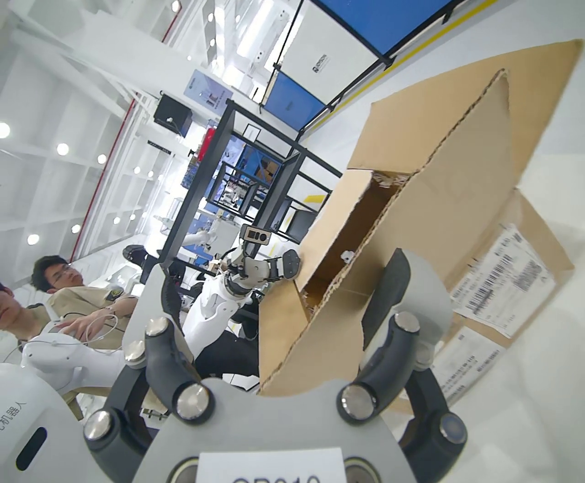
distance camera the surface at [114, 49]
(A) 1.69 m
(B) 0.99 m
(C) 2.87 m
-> (C)
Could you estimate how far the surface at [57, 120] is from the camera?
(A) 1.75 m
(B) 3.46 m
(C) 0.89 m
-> (B)
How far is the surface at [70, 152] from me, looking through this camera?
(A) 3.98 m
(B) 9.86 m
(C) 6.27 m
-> (A)
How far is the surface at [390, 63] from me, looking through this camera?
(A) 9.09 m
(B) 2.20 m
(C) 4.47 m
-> (B)
